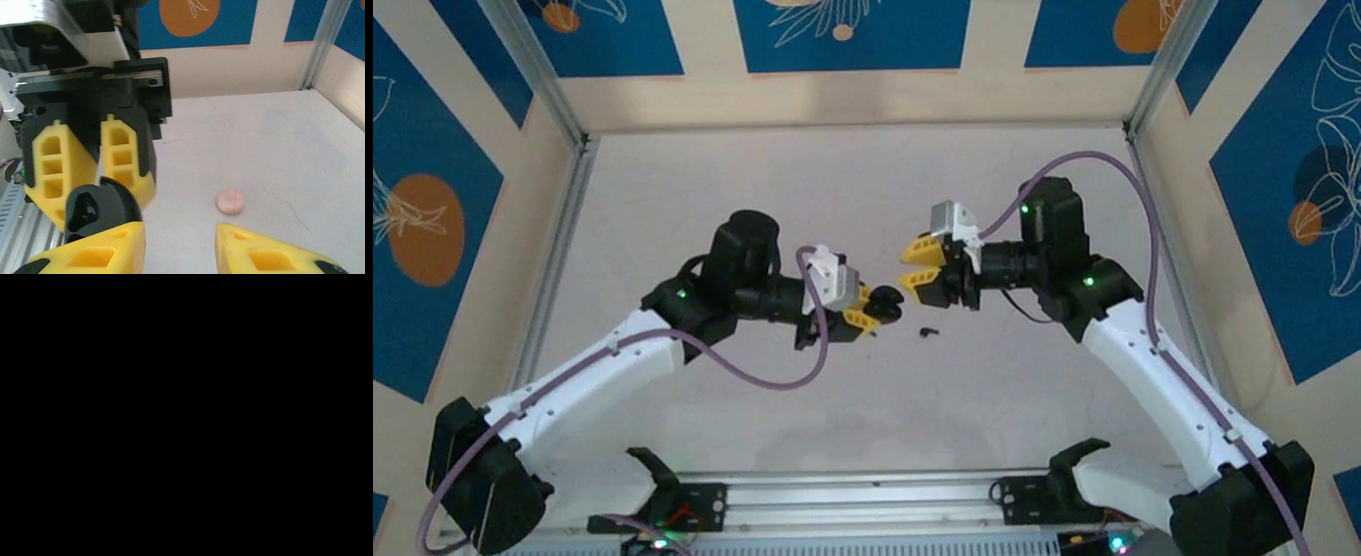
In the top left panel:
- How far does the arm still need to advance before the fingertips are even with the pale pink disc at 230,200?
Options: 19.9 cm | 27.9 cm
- 27.9 cm
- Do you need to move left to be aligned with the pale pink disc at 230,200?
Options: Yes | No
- No
